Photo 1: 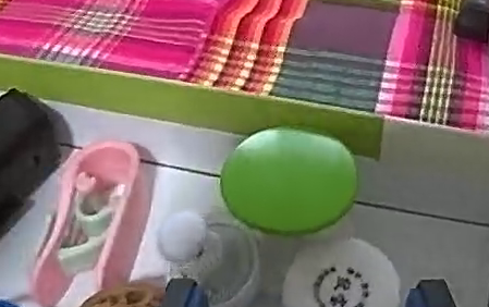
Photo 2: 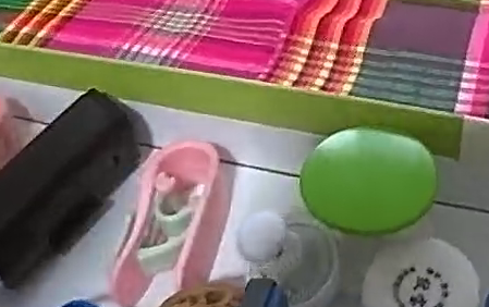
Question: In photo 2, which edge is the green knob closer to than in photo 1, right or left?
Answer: right

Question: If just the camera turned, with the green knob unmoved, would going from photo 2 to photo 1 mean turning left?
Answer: no

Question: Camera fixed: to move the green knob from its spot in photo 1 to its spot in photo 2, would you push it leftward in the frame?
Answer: no

